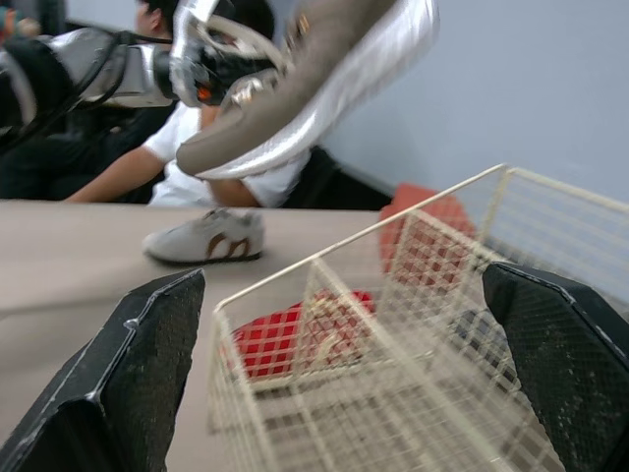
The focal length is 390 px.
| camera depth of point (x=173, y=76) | 36.0 centimetres |
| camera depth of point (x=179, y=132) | 100.8 centimetres |
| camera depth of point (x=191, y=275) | 9.2 centimetres |
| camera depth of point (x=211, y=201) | 93.5 centimetres |
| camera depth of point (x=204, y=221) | 49.3 centimetres |
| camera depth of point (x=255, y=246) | 51.2 centimetres |
